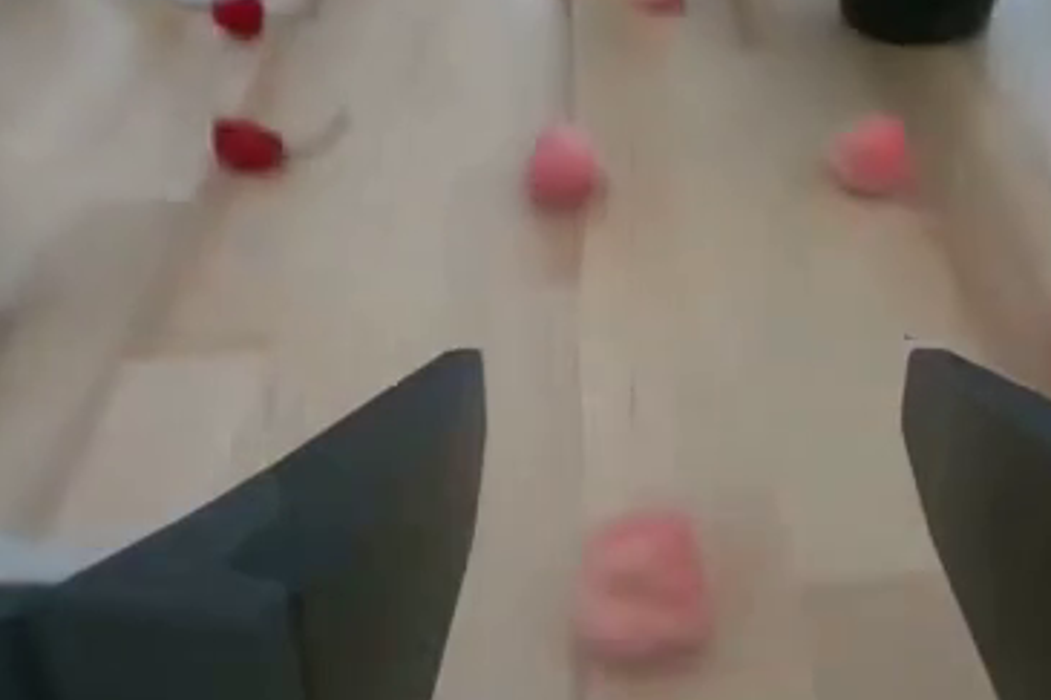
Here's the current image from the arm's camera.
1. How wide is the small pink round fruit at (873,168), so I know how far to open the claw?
2.5 cm.
